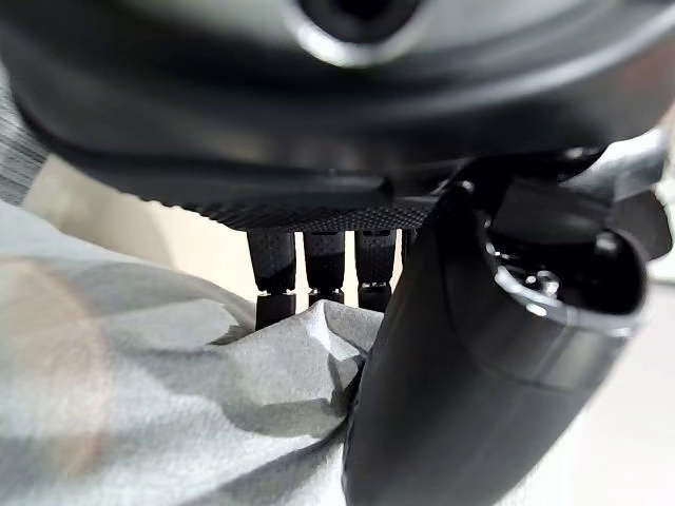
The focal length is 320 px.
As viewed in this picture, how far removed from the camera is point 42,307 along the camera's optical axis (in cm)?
14.8

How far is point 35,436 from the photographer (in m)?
0.109

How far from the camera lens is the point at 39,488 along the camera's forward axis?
0.328 ft

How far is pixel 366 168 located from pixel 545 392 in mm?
62

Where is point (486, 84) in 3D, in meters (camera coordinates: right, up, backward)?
(0.021, 0.028, -0.051)

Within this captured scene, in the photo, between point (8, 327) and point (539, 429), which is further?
point (8, 327)

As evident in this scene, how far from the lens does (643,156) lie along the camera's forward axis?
0.063 meters

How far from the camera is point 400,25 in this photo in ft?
0.150

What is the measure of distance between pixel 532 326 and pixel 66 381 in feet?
0.528

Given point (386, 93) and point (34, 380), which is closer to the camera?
point (386, 93)

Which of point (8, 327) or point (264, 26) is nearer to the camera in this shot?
point (264, 26)

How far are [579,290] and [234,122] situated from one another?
0.072m

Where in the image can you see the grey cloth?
[158,358]

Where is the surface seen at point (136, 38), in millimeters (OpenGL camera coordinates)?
(-31, 32, -45)

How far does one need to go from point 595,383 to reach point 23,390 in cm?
18.4

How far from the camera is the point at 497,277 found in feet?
0.206

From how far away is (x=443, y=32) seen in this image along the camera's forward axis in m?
0.046

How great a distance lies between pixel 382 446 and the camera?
100 mm
